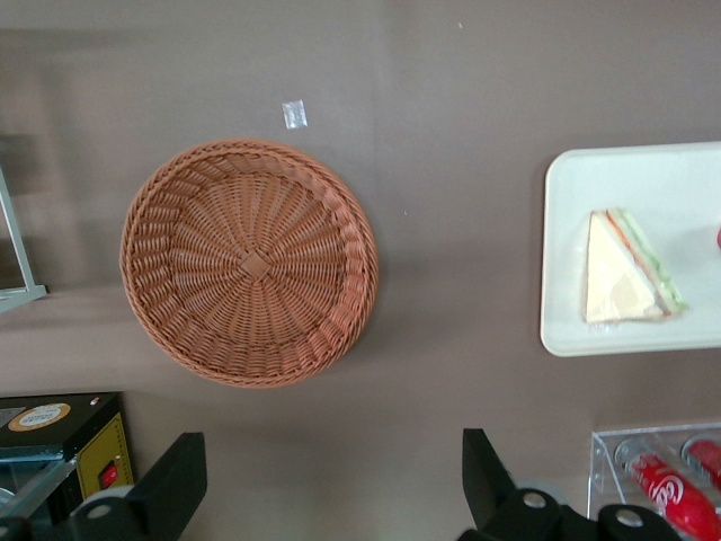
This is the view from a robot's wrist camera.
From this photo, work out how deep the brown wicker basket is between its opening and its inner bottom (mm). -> 49
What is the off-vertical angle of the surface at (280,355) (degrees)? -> 39
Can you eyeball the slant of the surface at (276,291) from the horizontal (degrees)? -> 2
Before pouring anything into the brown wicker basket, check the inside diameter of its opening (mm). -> 275
